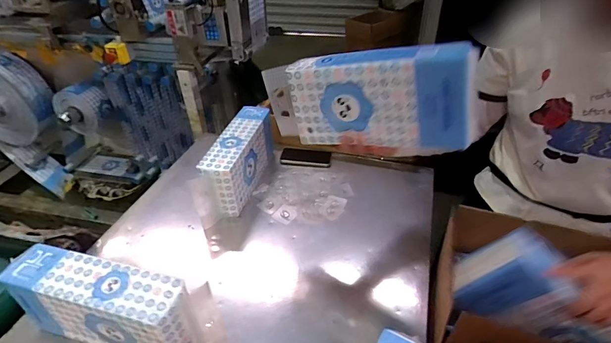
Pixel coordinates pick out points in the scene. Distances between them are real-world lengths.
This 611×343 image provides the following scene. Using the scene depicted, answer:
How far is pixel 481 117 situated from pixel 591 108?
0.767 ft

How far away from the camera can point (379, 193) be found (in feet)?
3.471

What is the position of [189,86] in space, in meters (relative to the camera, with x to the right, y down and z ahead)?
(-0.473, -0.346, 1.480)

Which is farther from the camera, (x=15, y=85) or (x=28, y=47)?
(x=15, y=85)

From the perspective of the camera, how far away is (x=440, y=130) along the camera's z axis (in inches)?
24.14

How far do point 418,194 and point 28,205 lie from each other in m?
2.111

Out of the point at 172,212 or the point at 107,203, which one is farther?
the point at 107,203

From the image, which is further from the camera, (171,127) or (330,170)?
(171,127)

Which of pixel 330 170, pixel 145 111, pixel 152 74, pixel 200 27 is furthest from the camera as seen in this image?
pixel 145 111

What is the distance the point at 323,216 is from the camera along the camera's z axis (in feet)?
3.124

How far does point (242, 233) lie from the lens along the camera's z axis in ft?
3.245

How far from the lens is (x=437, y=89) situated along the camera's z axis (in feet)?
1.894

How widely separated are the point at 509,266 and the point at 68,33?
1804 millimetres

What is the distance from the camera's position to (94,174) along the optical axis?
7.137 ft

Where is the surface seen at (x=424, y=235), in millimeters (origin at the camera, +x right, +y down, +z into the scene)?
(312, 167, 950)

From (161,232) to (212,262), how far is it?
0.522ft

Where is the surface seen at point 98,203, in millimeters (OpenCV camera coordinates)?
(-1186, 186, 2082)

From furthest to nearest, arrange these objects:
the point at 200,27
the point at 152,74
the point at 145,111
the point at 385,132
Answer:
the point at 145,111 > the point at 152,74 > the point at 200,27 > the point at 385,132

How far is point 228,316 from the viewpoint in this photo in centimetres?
75.9

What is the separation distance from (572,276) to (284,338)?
1.712ft

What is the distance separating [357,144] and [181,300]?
41.7 centimetres

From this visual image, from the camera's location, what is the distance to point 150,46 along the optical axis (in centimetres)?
146.2

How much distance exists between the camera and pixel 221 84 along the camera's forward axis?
1816mm
